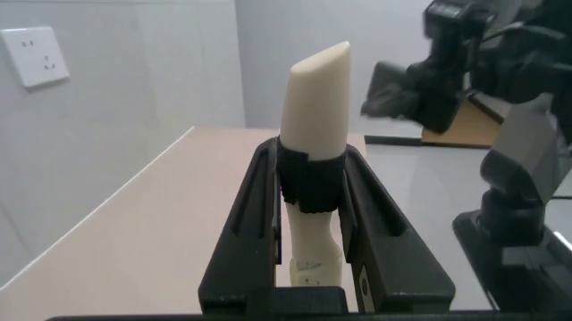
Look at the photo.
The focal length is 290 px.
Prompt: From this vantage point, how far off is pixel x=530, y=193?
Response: approximately 0.431 m

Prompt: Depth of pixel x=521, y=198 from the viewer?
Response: approximately 0.442 m

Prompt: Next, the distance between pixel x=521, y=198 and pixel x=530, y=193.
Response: approximately 0.015 m

